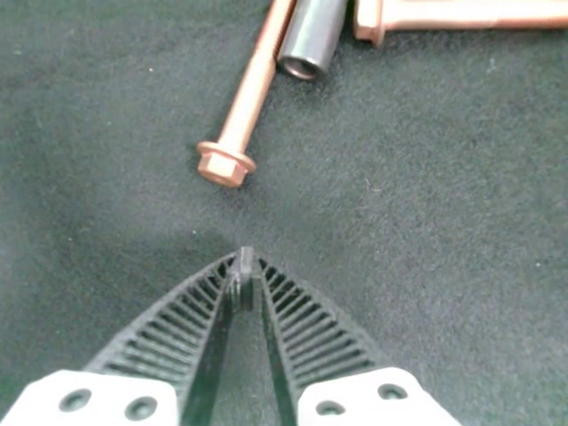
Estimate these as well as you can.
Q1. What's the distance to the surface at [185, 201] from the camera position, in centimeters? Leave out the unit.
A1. 14.4

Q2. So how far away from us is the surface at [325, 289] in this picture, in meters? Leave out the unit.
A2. 0.135

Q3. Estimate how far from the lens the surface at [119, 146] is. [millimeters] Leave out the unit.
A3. 150

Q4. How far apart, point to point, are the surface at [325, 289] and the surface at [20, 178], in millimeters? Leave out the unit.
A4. 122

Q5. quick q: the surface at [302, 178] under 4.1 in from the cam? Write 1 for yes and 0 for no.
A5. 0

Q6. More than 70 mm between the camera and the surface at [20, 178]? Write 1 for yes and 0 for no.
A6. 1

